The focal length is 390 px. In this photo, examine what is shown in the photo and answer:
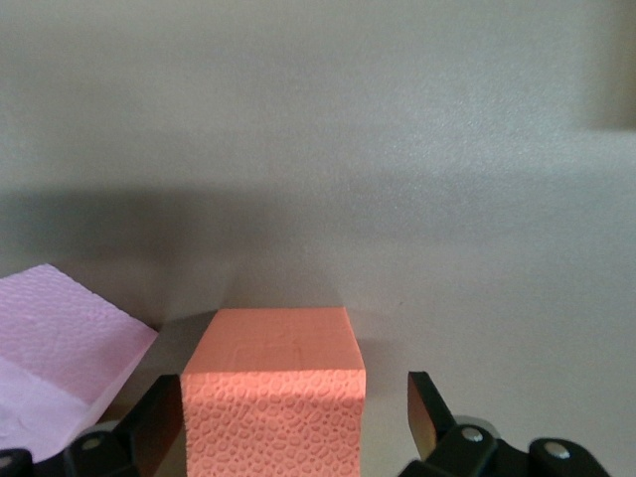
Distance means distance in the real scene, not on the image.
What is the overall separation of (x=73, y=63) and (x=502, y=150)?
191 millimetres

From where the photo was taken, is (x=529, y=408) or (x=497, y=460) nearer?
(x=497, y=460)

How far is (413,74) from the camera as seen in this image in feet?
0.551

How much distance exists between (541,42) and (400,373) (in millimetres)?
164

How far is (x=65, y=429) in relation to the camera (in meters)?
0.124

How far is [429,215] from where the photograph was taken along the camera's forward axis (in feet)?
0.584

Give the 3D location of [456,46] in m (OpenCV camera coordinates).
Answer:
(0.060, -0.085, 0.167)

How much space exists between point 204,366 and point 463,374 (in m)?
0.128

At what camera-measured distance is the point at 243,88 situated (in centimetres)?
16.6

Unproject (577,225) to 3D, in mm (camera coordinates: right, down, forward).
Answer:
(122, -7, 181)

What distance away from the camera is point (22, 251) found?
17.3 centimetres

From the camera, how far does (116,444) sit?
4.04 inches

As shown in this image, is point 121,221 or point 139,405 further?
point 121,221

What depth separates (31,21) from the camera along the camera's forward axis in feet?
0.520

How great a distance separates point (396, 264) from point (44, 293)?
151 mm

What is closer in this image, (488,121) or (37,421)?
(37,421)

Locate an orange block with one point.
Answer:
(272, 397)

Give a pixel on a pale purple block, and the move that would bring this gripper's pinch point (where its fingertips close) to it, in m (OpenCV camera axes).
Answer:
(60,349), offset (-0.082, -0.021, -0.028)

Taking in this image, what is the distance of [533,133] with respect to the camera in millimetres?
174
